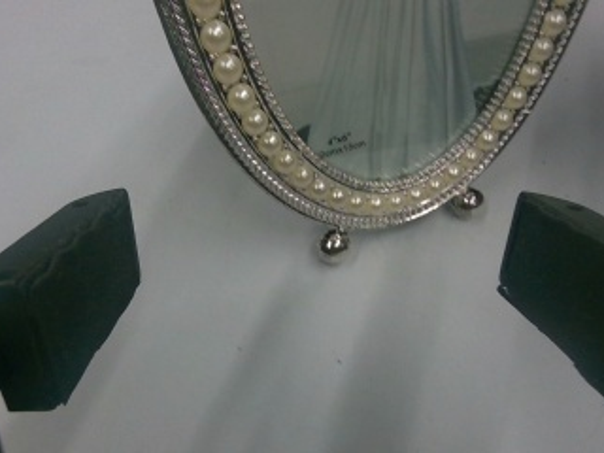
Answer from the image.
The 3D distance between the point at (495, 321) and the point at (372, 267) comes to 0.045 m.
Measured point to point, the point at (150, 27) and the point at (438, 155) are 0.190 m apart.
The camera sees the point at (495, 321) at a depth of 0.141 m.
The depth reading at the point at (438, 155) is 0.142 m.
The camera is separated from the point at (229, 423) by 0.122 m.
